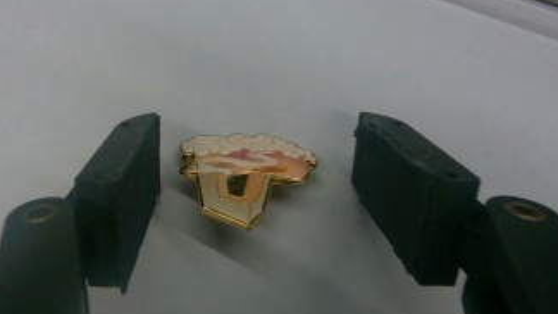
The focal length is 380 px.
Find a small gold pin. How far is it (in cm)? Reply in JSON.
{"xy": [236, 166], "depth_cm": 10.1}
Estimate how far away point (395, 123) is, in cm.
8.6
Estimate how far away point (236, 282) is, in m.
0.10
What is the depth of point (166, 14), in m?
0.13
